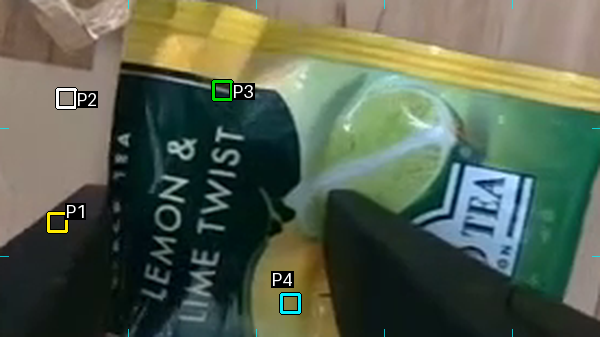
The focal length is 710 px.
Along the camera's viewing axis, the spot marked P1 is 3.4 inches out.
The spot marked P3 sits 3.7 inches from the camera.
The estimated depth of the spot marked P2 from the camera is 3.7 inches.
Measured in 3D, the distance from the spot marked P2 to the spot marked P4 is 1.7 inches.
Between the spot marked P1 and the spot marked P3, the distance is 1.1 inches.
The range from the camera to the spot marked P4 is 4.2 inches.
